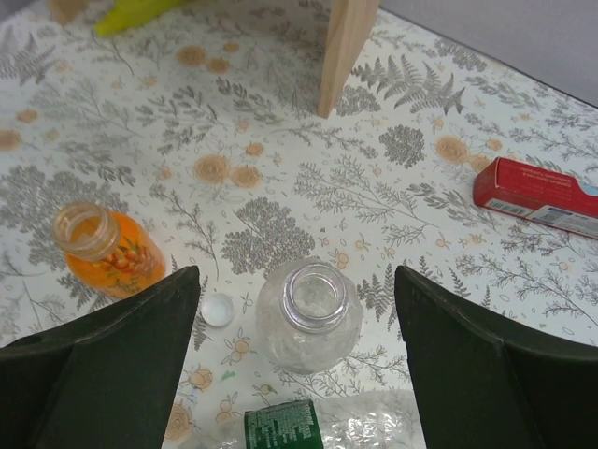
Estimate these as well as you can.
Q1. Between the claim that the bottle at (110, 253) is further left than the white cap at (217, 304) and the claim that the white cap at (217, 304) is further left than the bottle at (110, 253), which is mistaken, the first claim or the second claim?
(A) the first claim (B) the second claim
A1. B

Q2. If this image is rotated 90 degrees clockwise, would the white cap at (217, 304) end up above or below the gripper?
(A) above (B) below
A2. A

Q3. If the wrist turned the camera away from the red box at (540, 195), would it be turning right or left?
(A) left (B) right
A3. A

